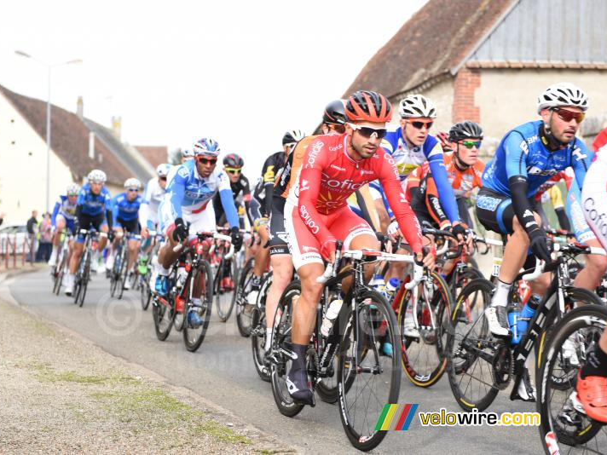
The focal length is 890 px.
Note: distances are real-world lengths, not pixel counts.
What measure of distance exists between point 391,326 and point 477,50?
66.6ft

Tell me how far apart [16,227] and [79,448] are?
37.7m

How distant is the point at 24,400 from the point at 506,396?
11.8 feet

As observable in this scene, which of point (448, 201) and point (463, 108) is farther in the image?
point (463, 108)

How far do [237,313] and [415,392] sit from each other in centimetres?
428

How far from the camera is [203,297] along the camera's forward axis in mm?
9506

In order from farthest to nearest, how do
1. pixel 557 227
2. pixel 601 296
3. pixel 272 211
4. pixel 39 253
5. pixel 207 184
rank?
pixel 39 253 > pixel 557 227 > pixel 207 184 > pixel 272 211 > pixel 601 296

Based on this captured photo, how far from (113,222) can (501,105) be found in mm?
12209

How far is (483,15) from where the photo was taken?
86.9 feet

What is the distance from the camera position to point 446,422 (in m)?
6.17

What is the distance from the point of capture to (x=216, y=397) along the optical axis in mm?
7013

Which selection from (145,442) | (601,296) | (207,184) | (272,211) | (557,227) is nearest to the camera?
(145,442)

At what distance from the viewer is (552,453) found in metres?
4.43

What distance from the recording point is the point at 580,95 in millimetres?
5876

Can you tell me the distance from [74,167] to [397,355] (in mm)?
62174

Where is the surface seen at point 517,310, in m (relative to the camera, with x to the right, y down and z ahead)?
(1.44, 0.56, 6.00)

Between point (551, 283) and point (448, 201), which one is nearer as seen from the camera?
point (551, 283)

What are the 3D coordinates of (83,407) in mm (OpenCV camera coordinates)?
(-1453, 1194, 5925)

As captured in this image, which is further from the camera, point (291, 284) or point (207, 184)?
point (207, 184)

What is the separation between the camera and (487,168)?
6.89 metres

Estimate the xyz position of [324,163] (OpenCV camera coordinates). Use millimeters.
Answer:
(138, -424, 5874)

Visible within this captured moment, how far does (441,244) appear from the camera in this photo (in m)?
8.61

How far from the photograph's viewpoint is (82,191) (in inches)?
624
